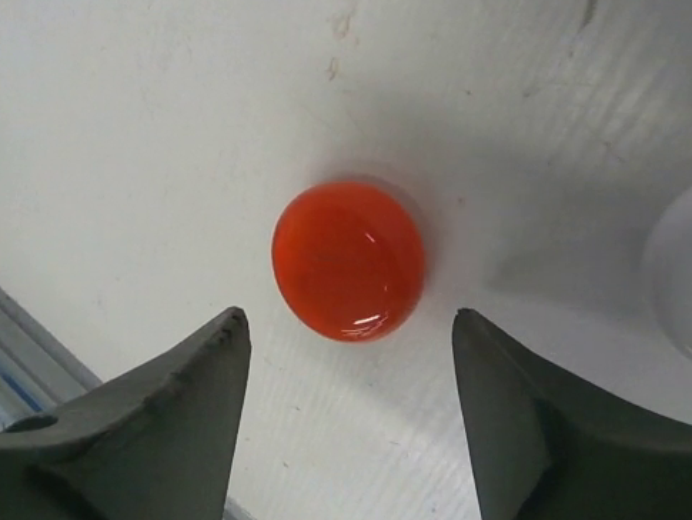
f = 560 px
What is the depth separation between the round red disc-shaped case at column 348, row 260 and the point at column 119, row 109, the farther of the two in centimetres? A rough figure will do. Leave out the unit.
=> 6
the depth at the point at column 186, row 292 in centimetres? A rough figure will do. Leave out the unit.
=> 23
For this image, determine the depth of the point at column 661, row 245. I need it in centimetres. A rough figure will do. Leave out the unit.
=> 13
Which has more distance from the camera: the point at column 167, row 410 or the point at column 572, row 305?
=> point at column 572, row 305
